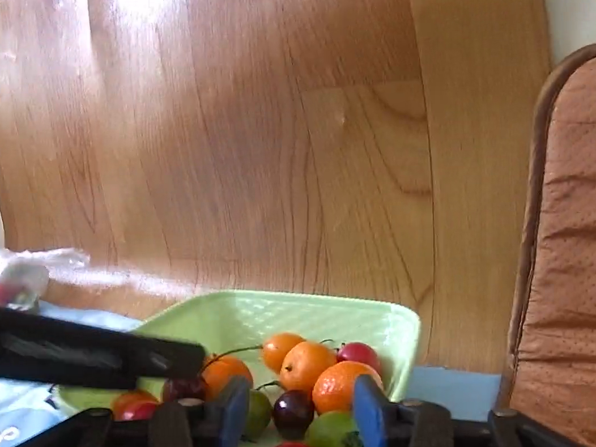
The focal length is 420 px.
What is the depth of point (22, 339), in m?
0.09
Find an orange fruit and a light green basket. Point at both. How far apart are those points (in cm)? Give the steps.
Orange fruit: pixel (332, 390), depth ≈ 21.7 cm
Light green basket: pixel (235, 318), depth ≈ 32.1 cm
Gap in the image plane ≈ 7.3 cm
Depth gap = 32.1 - 21.7 = 10.4 cm
Straight-line distance = sqrt(gap in the image plane^2 + depth gap^2) = sqrt(7.3^2 + 10.4^2) = 12.7 cm
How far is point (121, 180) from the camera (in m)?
0.41
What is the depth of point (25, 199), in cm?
53.3
